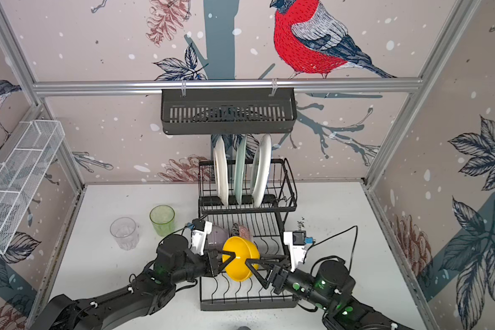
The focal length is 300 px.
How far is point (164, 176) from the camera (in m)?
1.26
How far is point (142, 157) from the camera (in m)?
1.19
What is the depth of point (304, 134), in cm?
111.5
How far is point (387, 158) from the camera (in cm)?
115.7
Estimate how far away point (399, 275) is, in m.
0.97
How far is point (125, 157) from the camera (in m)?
1.18
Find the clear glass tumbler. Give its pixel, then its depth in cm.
(124, 229), 104.9 cm
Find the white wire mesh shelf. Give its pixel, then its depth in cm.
(25, 159), 86.9 cm
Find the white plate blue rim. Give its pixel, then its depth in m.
(261, 174), 0.770 m
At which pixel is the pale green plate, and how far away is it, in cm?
(240, 161), 77.7 cm
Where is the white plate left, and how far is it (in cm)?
(219, 153), 78.7 cm
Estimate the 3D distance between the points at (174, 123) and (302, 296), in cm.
61.7
